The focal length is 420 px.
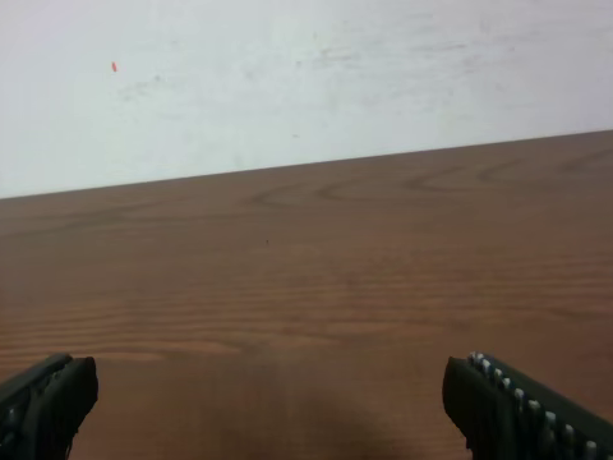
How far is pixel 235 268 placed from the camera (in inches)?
16.14

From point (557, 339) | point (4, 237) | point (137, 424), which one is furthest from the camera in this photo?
point (4, 237)

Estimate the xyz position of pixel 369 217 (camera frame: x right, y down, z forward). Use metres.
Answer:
(0.070, -0.014, 0.474)

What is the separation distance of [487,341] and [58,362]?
0.980 feet

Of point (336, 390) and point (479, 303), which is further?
point (479, 303)

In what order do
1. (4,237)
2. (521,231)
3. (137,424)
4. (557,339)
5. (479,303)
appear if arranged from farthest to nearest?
(4,237) > (521,231) > (479,303) > (557,339) > (137,424)

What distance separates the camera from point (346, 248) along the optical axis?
42.5cm

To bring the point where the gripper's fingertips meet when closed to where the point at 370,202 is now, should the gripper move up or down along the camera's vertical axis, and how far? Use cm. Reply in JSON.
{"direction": "up", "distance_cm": 6.7}

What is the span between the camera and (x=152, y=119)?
0.564m

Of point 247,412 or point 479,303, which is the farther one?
point 479,303

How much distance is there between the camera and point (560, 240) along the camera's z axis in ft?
1.352

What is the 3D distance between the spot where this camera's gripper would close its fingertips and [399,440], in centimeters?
19.3

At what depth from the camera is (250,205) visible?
0.523 metres

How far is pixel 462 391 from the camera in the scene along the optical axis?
9.9 centimetres

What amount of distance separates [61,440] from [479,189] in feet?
1.663

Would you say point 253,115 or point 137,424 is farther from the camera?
point 253,115

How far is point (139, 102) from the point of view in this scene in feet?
1.804

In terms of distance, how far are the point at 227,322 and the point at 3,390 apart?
28.1cm

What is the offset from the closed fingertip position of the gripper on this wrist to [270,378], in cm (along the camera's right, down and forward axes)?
(-1.7, 7.2, 19.9)

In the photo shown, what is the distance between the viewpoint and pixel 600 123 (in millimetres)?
632

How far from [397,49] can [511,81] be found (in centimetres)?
16.8

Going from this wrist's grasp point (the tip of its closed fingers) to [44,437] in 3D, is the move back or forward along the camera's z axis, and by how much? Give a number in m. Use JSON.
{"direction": "back", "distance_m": 0.018}

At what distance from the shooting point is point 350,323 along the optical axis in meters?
0.335

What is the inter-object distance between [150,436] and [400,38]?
1.720 ft

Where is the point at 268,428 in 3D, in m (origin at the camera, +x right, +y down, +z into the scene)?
(-0.024, 0.126, 0.262)

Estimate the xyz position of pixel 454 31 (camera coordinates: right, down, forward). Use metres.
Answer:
(0.188, -0.255, 0.547)

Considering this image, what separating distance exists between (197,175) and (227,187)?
2.78 inches
